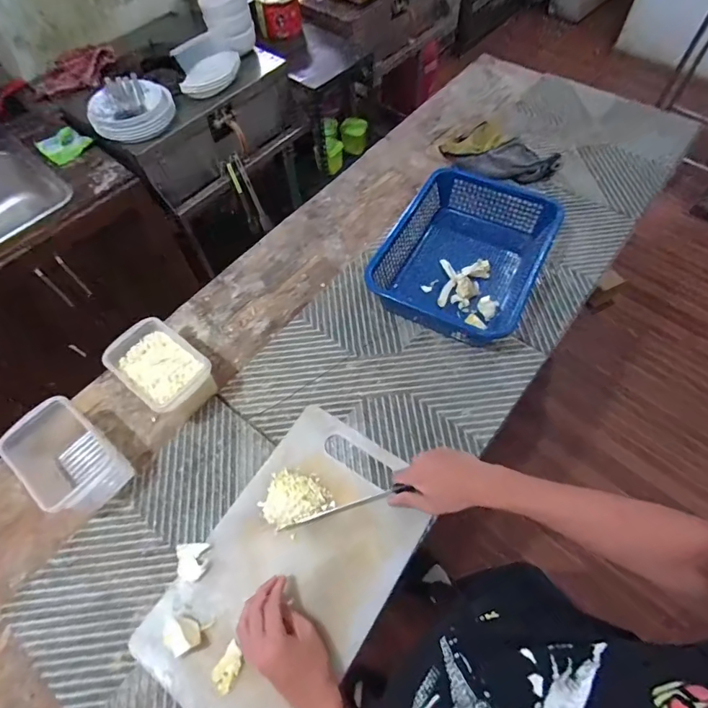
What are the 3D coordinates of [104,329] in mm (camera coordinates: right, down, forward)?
(-743, -74, 1246)

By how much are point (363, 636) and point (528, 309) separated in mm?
571

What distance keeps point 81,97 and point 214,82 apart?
0.431 m

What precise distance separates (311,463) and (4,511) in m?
0.472

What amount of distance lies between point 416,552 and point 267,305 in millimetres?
493

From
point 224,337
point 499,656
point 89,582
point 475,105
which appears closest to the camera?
point 499,656

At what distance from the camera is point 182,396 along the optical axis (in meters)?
0.631

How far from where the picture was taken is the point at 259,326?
0.775m

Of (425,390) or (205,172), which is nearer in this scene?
(425,390)

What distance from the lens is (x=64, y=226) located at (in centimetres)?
109.8

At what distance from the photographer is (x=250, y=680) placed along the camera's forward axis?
0.522m

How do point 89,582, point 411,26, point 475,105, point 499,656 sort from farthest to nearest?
point 411,26, point 475,105, point 89,582, point 499,656

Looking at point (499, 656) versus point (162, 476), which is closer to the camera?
point (499, 656)

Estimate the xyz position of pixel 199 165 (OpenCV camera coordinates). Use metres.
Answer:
(-0.469, -0.572, 1.272)

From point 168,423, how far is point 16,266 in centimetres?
74.5

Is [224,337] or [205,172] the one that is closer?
[224,337]

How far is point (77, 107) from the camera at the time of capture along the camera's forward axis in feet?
4.255

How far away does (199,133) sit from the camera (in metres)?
1.241

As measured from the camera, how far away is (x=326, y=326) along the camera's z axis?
758 mm

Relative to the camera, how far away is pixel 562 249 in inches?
31.86

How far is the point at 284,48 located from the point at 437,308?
1.242 m

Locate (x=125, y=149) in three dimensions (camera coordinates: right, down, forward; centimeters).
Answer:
(-61.6, -55.2, 113.2)

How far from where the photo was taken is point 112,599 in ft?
1.875
